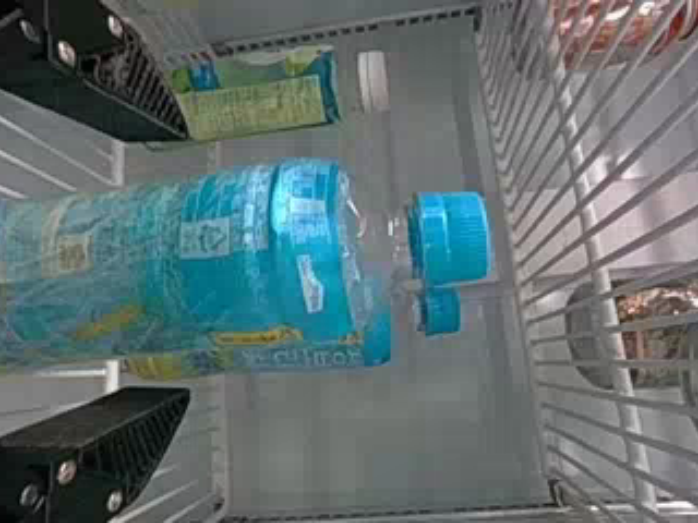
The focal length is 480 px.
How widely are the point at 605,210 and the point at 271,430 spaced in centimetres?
37.0

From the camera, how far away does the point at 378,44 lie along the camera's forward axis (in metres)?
0.491

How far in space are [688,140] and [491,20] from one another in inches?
9.11

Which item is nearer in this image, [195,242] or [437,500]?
[195,242]

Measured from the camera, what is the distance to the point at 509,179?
0.440 m

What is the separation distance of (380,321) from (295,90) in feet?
0.531

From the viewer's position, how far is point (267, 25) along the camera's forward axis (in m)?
0.469

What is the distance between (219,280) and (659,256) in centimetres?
42.5

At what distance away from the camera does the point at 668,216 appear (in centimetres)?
42.5

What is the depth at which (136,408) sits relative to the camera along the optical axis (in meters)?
0.137

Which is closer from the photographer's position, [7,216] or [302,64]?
[7,216]

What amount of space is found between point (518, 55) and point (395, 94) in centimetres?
16.3

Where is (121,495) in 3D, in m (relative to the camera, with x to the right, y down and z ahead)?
(-0.060, 0.062, 0.125)

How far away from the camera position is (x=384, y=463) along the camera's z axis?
0.425 meters

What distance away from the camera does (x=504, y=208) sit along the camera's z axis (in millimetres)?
432

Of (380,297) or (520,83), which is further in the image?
(520,83)

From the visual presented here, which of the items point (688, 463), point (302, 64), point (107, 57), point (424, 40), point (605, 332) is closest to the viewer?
point (107, 57)

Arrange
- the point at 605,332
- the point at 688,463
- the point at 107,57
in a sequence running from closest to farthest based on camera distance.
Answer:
the point at 107,57 < the point at 605,332 < the point at 688,463

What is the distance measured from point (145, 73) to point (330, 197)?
0.072 meters

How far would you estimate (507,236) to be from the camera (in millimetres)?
434

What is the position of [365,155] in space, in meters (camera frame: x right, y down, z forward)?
(0.017, -0.109, 0.489)

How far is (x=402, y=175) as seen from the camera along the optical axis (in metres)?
0.480

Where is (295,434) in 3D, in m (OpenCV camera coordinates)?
(-0.049, 0.161, 0.441)
